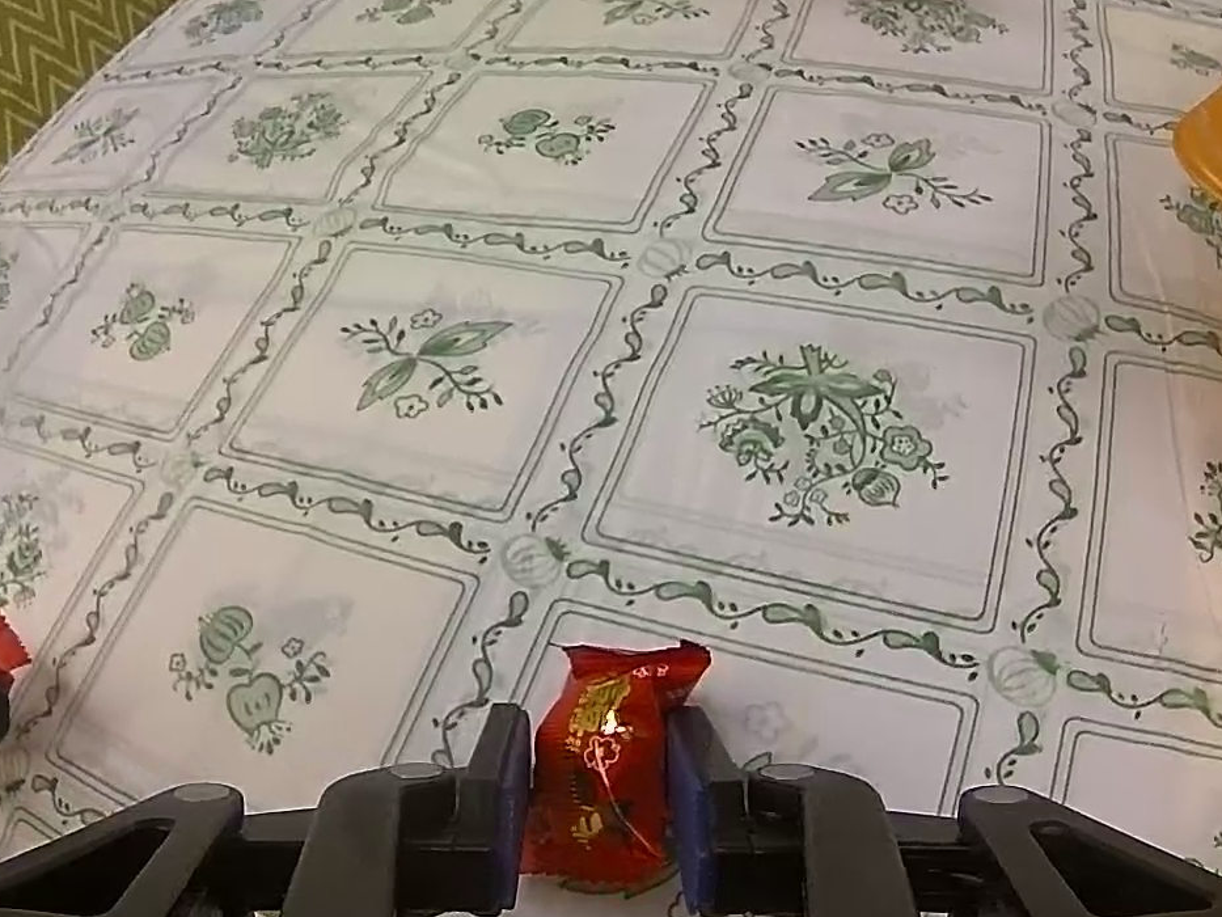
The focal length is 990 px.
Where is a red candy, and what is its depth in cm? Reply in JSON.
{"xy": [595, 822], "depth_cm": 12.8}
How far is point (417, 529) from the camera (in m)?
0.21
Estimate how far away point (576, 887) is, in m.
0.16
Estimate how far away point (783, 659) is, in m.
0.18
